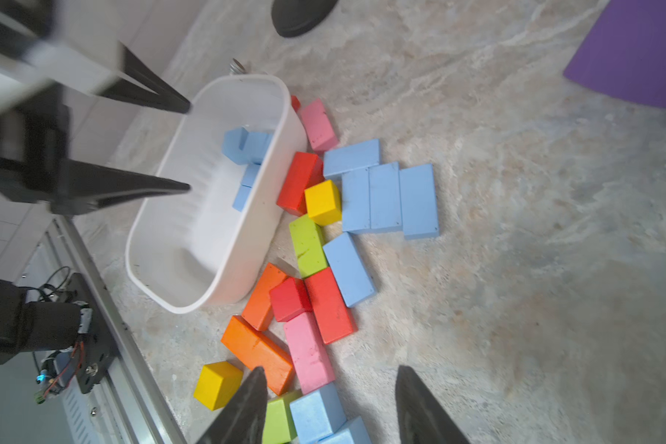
Splitting the image with a vertical line between the blue cube at (236, 136) and the long light-blue building block at (357, 156), is the long light-blue building block at (357, 156) in the right or left part?
=> right
Tapping the long light-blue building block at (357, 156) on its left side as the camera sees it: will that move the long light-blue building block at (357, 156) away from the blue cube at (236, 136)?
=> yes
